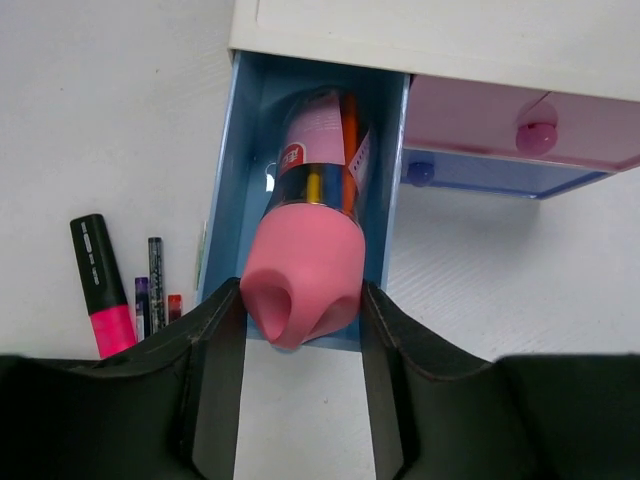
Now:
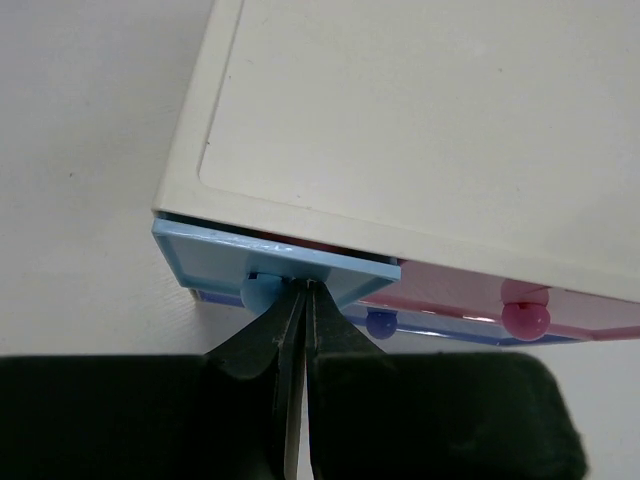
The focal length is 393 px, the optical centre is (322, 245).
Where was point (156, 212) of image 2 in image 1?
[229, 50]
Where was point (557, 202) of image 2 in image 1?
[556, 18]
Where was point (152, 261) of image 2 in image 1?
hidden
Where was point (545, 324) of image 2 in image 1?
[551, 142]
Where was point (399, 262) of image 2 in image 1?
[411, 79]
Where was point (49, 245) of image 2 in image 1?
[150, 130]
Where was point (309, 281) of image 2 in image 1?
moved
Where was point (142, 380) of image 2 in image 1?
on the gripper
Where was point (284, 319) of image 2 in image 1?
on the gripper
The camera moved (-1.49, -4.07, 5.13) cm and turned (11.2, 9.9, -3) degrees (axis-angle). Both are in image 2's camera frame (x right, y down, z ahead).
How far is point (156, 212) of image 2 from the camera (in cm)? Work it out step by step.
Same point in image 1: (229, 50)
Lens distortion: small
Without the rotation = (229, 50) rotated by (-11.2, -9.9, 3) degrees = (172, 125)
Disparity in y = 125 − 212 = -87 px
Pixels from centre = 125 − 245 = -120 px
Depth = (focal length × move down − pixels from centre × move ahead) ÷ disparity = (393 × (-4.07) − (-120) × 5.13) ÷ (-87) = (-1599.51 − (-615.6)) ÷ (-87) = -983.91 ÷ (-87) = 11.3 cm
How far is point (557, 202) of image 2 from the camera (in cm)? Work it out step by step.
Same point in image 1: (556, 18)
Lens distortion: small
Without the rotation = (556, 18) rotated by (-11.2, -9.9, 3) degrees = (465, 133)
Disparity in x = 465 − 557 = -92 px
Pixels from centre = 465 − 322 = 143 px
Depth = (focal length × move right − pixels from centre × move ahead) ÷ disparity = (393 × (-1.49) − 143 × 5.13) ÷ (-92) = (-585.57 − 733.59) ÷ (-92) = -1319.16 ÷ (-92) = 14.3 cm
